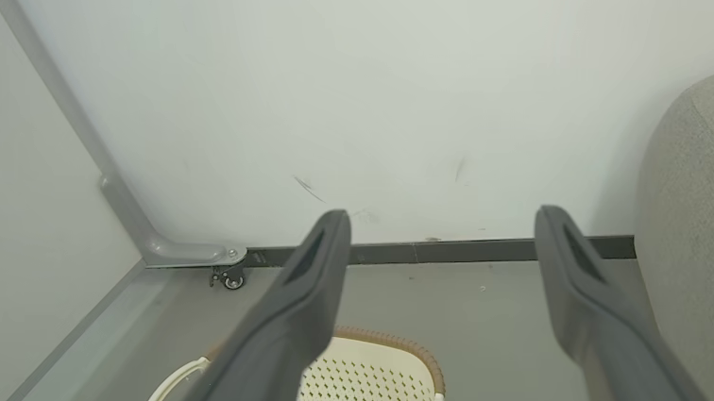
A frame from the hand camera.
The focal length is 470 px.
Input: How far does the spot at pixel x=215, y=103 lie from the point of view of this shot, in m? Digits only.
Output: 0.714
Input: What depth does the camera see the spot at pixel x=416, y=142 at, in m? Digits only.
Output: 0.655
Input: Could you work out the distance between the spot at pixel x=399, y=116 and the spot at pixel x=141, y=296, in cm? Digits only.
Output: 58.0
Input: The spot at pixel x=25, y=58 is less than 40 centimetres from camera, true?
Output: no
